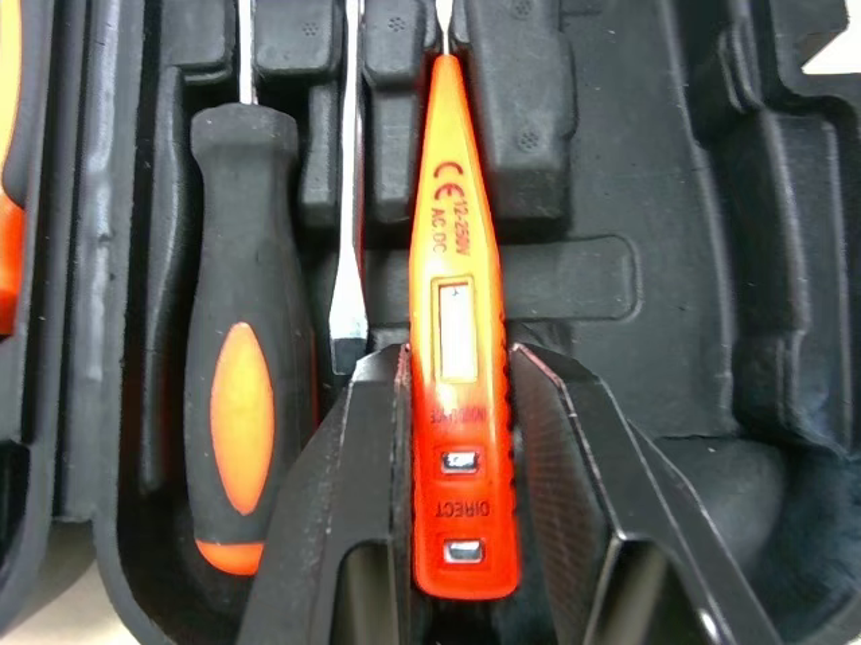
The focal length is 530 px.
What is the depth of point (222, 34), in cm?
10.7
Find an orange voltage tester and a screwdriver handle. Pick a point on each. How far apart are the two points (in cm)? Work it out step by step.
Orange voltage tester: at (458, 336), depth ≈ 9.7 cm
Screwdriver handle: at (242, 402), depth ≈ 9.0 cm
Gap across the image ≈ 3.9 cm
Depth gap = 9.7 - 9.0 = 0.7 cm
Straight-line distance = √(gap across the image² + depth gap²) = √(3.9² + 0.7²) = 4.0 cm
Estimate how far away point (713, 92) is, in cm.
11.5
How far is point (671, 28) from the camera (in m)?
0.13
